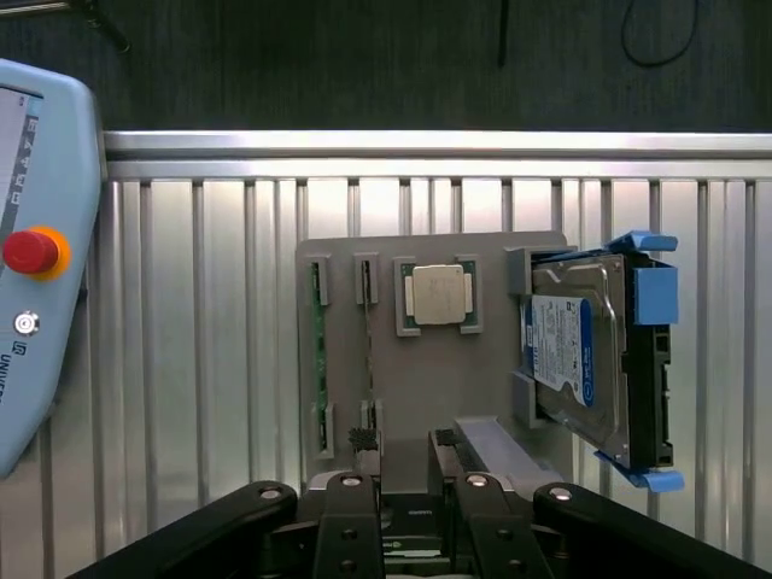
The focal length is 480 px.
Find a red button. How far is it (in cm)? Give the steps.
Pixel: (30, 252)
Edges: (30, 232), (30, 273)
Apparent size = 273 - 232 = 41 px
Physical size ≈ 2.7 cm
Depth = focal length · physical size / apparent size = 480 · 2.7 / 41 = 31.6 cm
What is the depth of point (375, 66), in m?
1.215
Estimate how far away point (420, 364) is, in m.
0.363
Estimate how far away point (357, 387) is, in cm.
36.1
